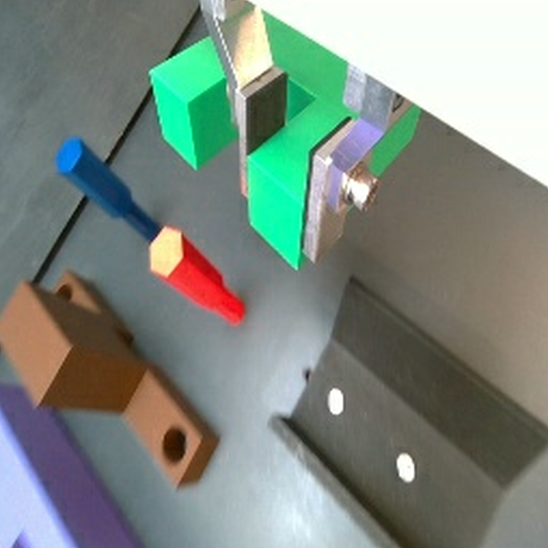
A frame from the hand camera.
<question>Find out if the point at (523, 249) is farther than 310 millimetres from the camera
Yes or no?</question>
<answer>No.</answer>
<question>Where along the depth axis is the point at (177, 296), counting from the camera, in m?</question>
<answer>0.293 metres.</answer>
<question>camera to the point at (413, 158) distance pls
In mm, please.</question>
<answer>265 millimetres.</answer>
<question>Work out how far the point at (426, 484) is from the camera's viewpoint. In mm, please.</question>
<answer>205 millimetres.</answer>
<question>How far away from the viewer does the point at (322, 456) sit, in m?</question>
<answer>0.207 metres.</answer>
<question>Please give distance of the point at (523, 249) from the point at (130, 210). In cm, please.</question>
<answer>29.1 centimetres.</answer>
